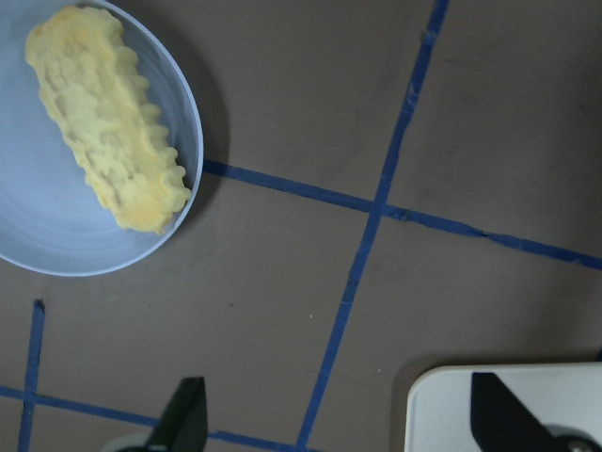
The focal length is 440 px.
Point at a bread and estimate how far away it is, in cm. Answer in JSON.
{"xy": [92, 88], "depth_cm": 27.1}
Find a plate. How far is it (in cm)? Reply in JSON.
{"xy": [57, 231], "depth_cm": 33.9}
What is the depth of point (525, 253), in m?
0.356
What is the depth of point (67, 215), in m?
0.338
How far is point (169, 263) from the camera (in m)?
0.351
